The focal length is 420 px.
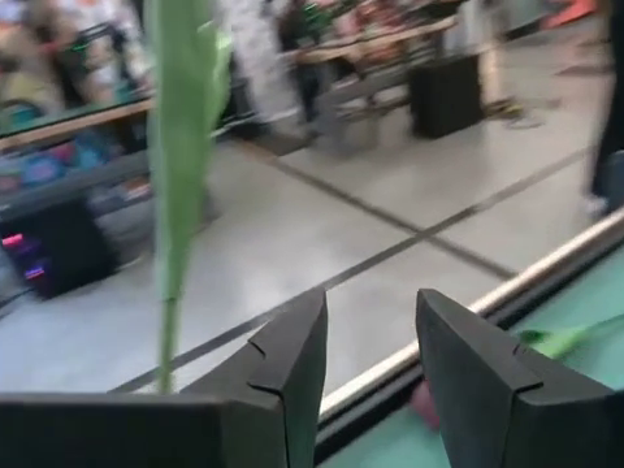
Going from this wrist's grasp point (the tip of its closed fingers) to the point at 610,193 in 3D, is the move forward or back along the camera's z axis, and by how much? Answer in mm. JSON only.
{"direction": "forward", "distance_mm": 394}

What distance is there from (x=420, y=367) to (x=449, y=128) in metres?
3.433

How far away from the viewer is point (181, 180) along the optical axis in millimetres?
121

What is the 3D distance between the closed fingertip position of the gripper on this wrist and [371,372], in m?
0.224

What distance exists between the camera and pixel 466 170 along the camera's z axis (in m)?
2.794

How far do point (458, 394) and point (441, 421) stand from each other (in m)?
0.013

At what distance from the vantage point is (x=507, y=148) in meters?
2.948

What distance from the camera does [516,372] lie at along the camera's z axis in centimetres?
6.3

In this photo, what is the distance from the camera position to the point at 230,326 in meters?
1.877

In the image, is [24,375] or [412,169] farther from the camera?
[412,169]

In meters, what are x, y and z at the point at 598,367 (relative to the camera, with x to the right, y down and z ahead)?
(0.204, 0.095, 0.284)

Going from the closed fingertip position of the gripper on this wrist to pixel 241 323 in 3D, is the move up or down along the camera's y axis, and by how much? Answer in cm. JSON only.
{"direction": "down", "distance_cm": 37.5}

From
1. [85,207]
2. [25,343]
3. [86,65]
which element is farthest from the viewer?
[86,65]

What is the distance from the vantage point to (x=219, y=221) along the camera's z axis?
2927mm

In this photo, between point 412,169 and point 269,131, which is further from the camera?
point 269,131

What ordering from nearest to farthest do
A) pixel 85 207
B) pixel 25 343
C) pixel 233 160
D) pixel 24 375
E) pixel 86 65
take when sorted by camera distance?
pixel 24 375 < pixel 25 343 < pixel 85 207 < pixel 86 65 < pixel 233 160

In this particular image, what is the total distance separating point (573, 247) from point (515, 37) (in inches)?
243.11

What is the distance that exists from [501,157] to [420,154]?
622mm

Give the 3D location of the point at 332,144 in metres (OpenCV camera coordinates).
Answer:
(0.179, -0.770, 3.652)

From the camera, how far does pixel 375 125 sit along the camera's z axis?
13.530ft

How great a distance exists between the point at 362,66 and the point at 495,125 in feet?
3.989

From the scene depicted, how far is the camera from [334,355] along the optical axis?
1579 millimetres

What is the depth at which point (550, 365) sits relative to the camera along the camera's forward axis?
65 mm

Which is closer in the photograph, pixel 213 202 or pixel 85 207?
pixel 85 207

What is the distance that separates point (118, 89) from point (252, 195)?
1.116 m

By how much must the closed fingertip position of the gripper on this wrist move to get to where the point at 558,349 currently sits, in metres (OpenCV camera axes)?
(0.159, 0.062, 0.179)

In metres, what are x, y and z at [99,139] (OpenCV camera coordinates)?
(-1.346, -0.599, 2.755)
